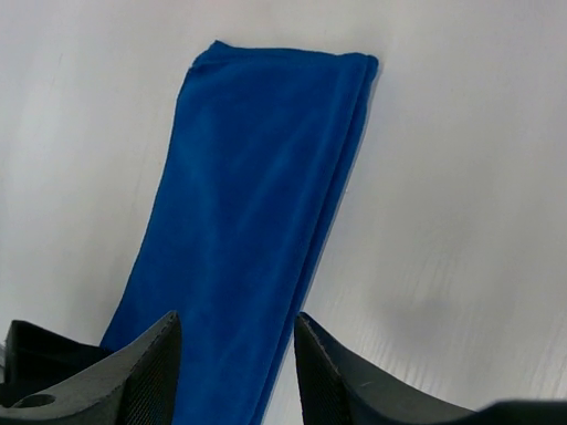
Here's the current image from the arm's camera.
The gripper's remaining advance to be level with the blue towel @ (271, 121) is 8 inches.
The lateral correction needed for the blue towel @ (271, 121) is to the right.
